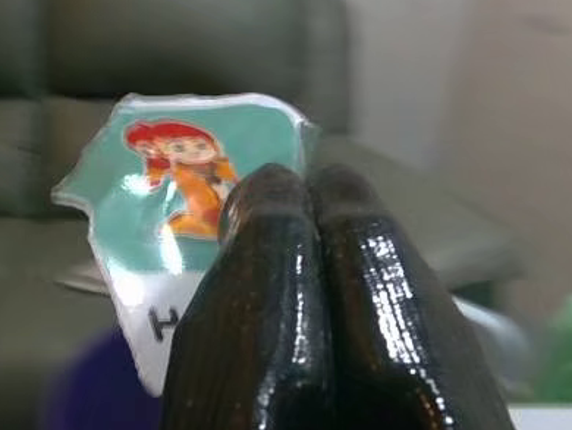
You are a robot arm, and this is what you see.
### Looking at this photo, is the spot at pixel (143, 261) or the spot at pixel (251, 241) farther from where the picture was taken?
the spot at pixel (143, 261)

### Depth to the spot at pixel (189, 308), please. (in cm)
6.6 centimeters

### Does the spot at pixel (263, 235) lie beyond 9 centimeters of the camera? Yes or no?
no

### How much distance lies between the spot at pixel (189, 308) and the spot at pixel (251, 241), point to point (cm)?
1.0 centimeters

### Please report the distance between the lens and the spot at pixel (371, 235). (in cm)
7.0 centimeters

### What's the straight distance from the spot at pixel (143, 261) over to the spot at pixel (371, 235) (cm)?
6.8 centimeters

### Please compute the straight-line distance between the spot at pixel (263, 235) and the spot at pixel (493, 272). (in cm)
89.2 centimeters

